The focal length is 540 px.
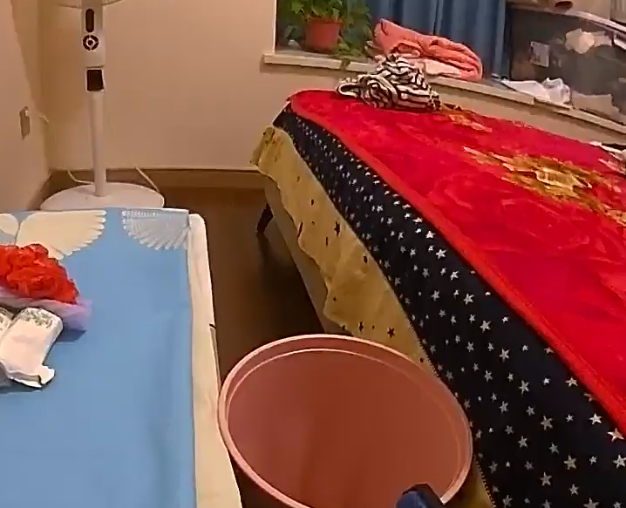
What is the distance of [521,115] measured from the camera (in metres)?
2.061

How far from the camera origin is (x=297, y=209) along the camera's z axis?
113.3 centimetres

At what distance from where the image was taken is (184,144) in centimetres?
182.6

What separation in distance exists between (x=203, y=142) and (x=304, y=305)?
800 mm

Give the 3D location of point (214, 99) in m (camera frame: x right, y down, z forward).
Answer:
(-0.313, -0.538, 1.784)

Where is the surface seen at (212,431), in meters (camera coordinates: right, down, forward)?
(-0.080, 0.146, 0.417)

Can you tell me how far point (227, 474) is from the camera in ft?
1.246

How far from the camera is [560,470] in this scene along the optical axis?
0.361m

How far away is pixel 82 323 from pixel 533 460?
455mm

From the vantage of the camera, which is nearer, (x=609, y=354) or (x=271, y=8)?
(x=609, y=354)

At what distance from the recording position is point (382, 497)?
591 mm

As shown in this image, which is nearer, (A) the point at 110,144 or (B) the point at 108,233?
(B) the point at 108,233

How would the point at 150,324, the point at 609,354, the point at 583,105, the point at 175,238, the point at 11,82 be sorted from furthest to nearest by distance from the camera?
1. the point at 583,105
2. the point at 11,82
3. the point at 175,238
4. the point at 150,324
5. the point at 609,354

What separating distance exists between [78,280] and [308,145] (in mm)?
633

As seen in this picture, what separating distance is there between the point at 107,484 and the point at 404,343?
387 mm

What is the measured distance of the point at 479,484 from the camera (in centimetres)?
44.5

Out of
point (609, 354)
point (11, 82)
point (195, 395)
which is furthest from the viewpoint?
point (11, 82)

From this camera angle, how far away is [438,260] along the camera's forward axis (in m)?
0.583

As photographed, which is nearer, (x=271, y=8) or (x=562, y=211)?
(x=562, y=211)

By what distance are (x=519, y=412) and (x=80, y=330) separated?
43.7 cm

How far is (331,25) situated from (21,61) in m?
1.152

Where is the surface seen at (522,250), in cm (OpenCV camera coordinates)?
(23.3, -1.2, 56.1)

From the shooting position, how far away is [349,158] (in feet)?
2.903
